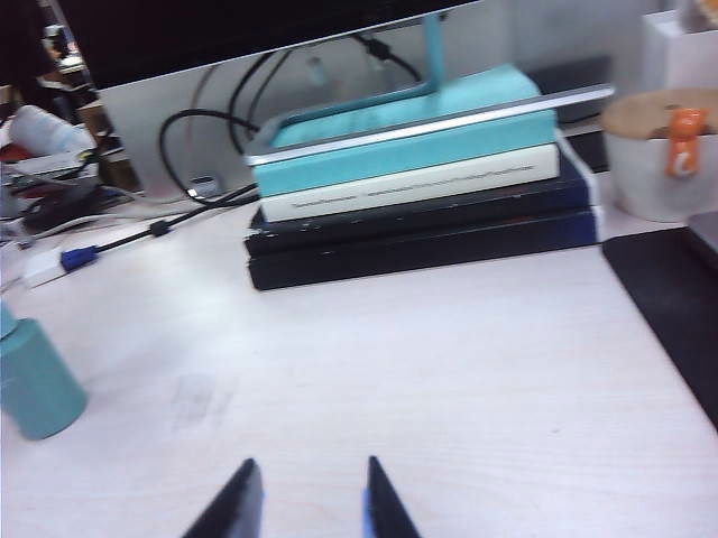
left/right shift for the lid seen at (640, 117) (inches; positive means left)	-8.4
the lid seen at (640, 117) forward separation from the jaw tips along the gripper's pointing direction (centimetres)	34.0
